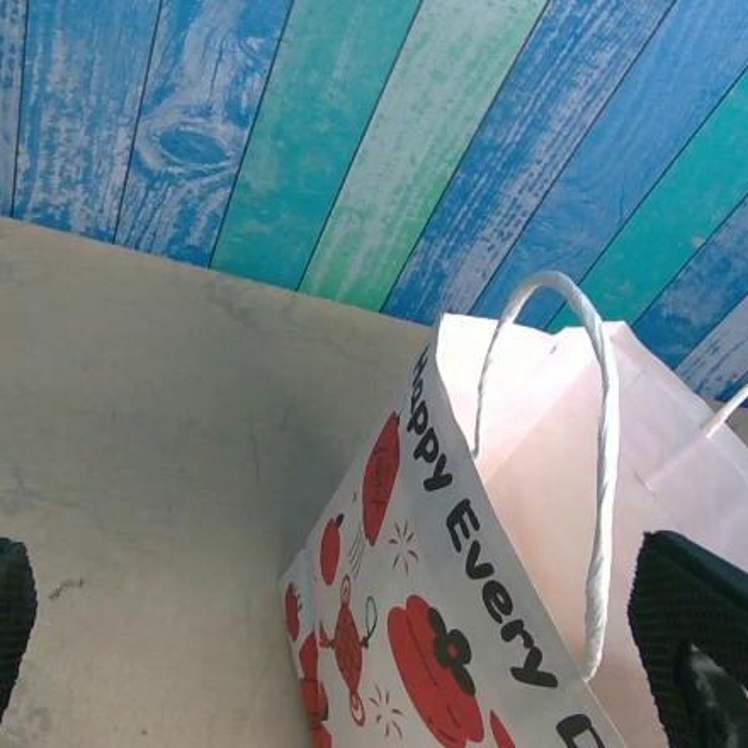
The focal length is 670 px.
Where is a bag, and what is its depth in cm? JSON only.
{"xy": [454, 585], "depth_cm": 23.2}
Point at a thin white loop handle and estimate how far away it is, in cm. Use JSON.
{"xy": [599, 582], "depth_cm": 17.2}
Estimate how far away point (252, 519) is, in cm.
48.0
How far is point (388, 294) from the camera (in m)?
0.712
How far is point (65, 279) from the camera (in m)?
0.578
